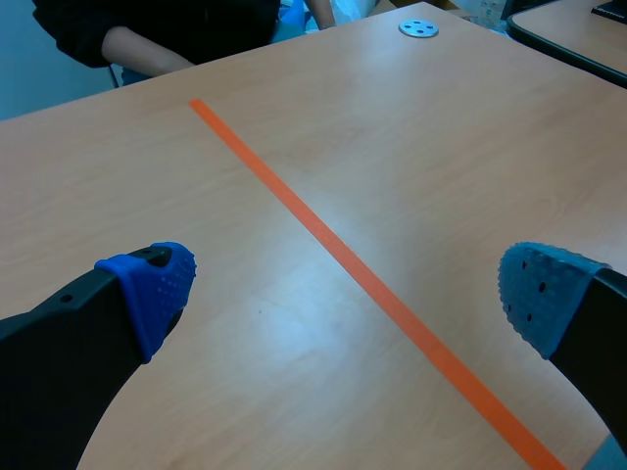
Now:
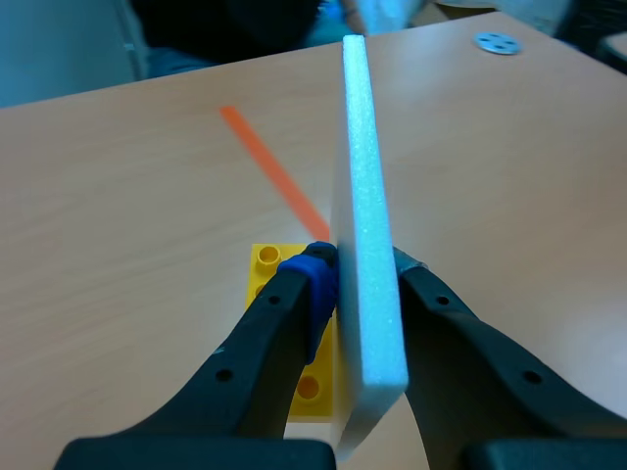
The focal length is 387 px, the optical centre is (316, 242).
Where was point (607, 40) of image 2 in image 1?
[513, 16]
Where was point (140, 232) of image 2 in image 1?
[136, 194]
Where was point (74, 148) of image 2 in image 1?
[77, 141]
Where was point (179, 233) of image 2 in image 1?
[166, 192]
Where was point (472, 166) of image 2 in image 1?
[393, 125]
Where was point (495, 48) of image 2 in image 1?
[416, 33]
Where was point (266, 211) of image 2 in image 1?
[231, 171]
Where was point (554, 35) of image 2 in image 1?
[503, 18]
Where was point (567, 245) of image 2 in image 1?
[463, 173]
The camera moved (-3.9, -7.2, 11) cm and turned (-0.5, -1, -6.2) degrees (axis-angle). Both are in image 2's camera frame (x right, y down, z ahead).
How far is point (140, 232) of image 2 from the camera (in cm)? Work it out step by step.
Same point in image 1: (136, 194)
Lens distortion: small
Corrected for the turn = (136, 194) rotated by (0.5, 1, 6.2) degrees = (150, 172)
Parallax in y = 172 - 232 = -60 px
Pixels from centre = 172 - 242 = -70 px
Depth = (focal length × move down - pixels from centre × move ahead) / parallax = (387 × (-7.2) - (-70) × 11) / (-60) = (-2786.4 - (-770)) / (-60) = -2016.4 / (-60) = 33.6 cm
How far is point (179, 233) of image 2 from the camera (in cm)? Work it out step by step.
Same point in image 1: (166, 192)
Lens distortion: small
Corrected for the turn = (166, 192) rotated by (0.5, 1, 6.2) degrees = (180, 173)
Parallax in y = 173 - 233 = -60 px
Pixels from centre = 173 - 242 = -69 px
Depth = (focal length × move down - pixels from centre × move ahead) / parallax = (387 × (-7.2) - (-69) × 11) / (-60) = (-2786.4 - (-759)) / (-60) = -2027.4 / (-60) = 33.8 cm
